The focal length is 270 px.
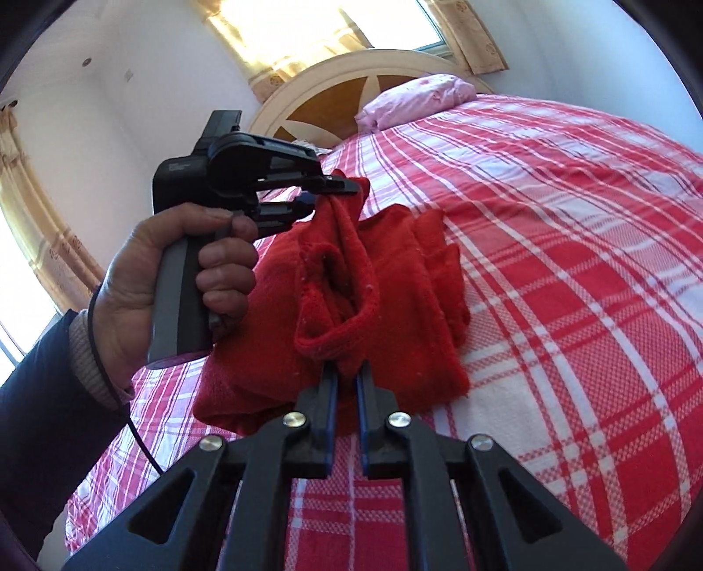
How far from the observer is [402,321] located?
14.4 cm

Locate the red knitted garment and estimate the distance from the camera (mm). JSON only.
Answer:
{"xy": [396, 307], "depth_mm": 150}

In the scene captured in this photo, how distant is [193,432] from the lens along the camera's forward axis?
22.4 centimetres

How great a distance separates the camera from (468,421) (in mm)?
112

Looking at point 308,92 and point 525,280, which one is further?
point 308,92

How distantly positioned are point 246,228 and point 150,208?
6.774 ft

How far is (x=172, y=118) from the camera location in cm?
133.1

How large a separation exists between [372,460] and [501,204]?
0.885 feet

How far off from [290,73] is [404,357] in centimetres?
179.8

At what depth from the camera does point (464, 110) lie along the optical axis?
724 millimetres

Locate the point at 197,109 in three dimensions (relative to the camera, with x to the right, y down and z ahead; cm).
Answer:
(-101.2, -132.6, 131.5)

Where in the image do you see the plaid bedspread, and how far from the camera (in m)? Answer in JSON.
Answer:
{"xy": [570, 264], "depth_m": 0.137}

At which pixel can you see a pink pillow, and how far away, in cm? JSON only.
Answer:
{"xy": [417, 101], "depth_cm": 89.9}

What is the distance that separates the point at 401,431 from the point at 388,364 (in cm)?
6.4

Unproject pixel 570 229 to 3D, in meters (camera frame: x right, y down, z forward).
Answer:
(0.188, -0.059, 0.158)

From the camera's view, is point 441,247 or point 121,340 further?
point 441,247

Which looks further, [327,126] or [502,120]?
[327,126]

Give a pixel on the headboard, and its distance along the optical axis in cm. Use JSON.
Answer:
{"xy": [333, 88], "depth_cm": 121.4}

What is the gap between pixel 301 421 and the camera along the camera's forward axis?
0.248ft

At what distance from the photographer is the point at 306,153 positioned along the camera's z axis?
17.9 centimetres

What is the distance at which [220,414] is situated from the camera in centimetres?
15.3
